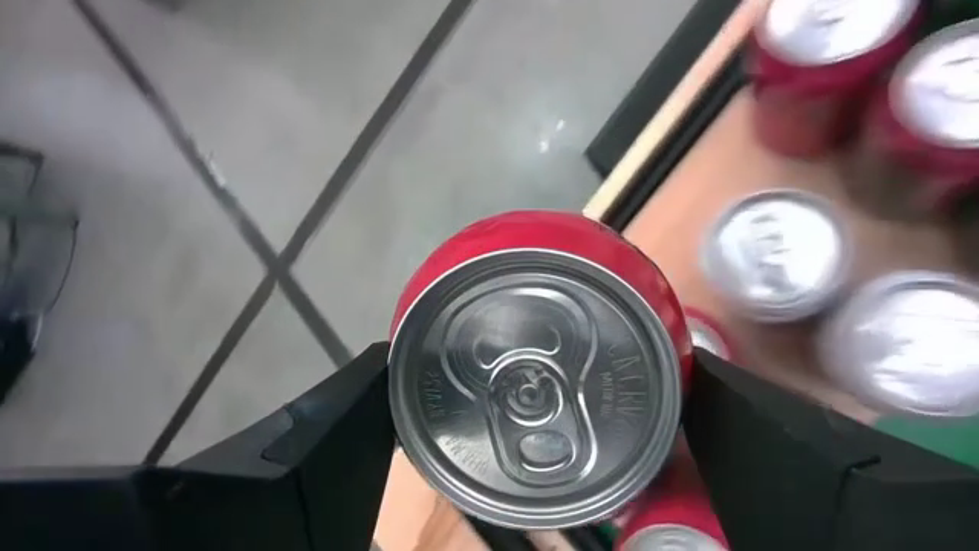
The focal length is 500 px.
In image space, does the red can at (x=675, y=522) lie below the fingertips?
yes
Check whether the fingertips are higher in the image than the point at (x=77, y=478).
yes
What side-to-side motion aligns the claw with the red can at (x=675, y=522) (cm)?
7.5 centimeters right
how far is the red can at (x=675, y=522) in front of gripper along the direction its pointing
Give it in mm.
about 84 millimeters
